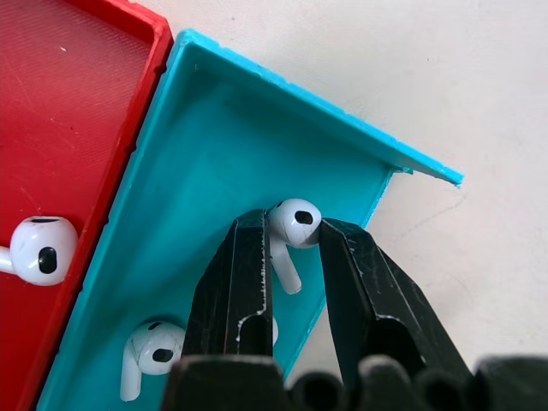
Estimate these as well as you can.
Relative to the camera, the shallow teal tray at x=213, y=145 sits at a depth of 0.097 metres.
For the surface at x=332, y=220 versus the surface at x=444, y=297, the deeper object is the surface at x=444, y=297.
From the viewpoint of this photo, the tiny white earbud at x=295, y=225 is 0.090 metres away.
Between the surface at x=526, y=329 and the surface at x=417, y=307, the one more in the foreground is the surface at x=417, y=307.
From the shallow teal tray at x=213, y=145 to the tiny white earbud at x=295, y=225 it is 0.033 metres.
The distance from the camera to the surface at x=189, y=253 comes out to 0.103 metres.
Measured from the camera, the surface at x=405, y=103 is 0.109 metres away.
